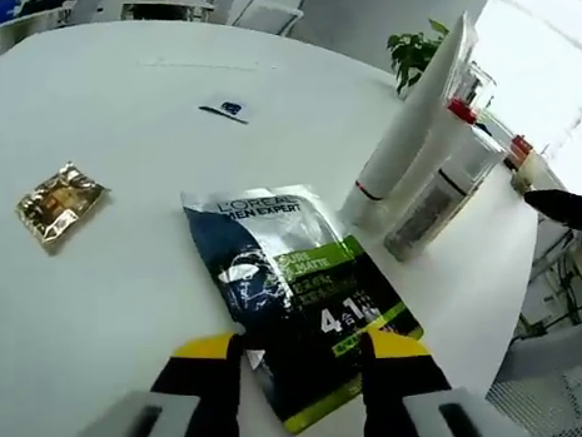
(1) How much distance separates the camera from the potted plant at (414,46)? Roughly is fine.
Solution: 28 in
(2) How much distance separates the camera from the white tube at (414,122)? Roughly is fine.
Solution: 6 in
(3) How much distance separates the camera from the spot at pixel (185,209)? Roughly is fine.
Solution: 7 in
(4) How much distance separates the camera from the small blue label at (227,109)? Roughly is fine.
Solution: 12 in
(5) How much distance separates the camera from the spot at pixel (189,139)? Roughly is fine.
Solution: 9 in
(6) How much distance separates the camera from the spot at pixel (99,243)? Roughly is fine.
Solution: 5 in
